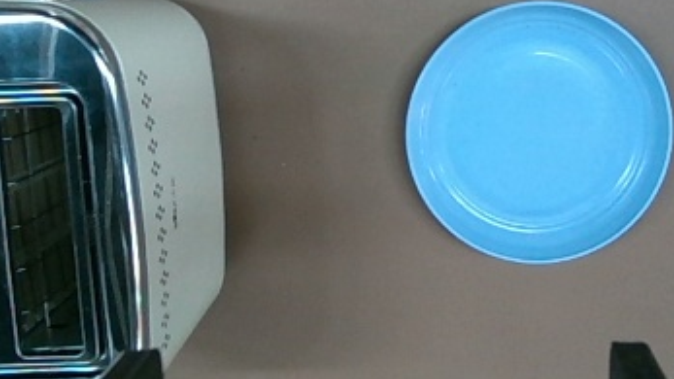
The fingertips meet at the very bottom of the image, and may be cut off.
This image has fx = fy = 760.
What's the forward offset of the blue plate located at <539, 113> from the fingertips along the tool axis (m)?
0.409 m

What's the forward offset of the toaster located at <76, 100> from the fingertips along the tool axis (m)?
0.229 m

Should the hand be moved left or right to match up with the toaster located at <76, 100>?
Left

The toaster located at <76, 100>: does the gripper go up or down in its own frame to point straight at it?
Up

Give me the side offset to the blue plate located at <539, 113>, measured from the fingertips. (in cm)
Right by 8.5 cm

